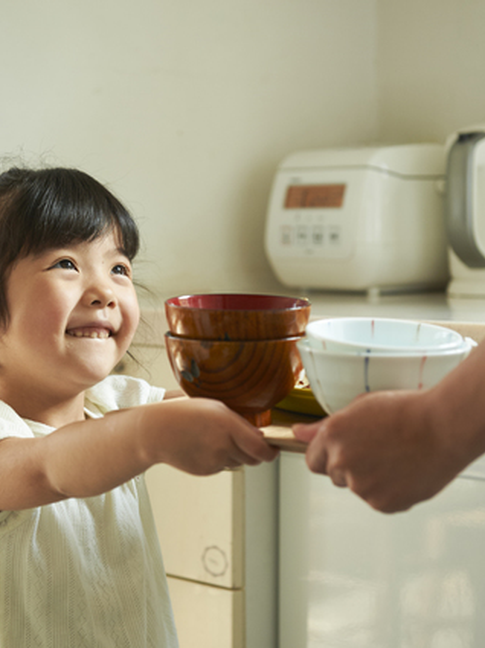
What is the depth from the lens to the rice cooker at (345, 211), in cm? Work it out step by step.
Edges: (266, 219), (444, 219)
Actual span parallel to the image plane ≈ 32.8 cm
Span in pixels = 444 − 266 = 178 px
Focal length ≈ 860 px
Depth = focal length × actual span / span in pixels = 860 × 32.8 / 178 = 158.5 cm
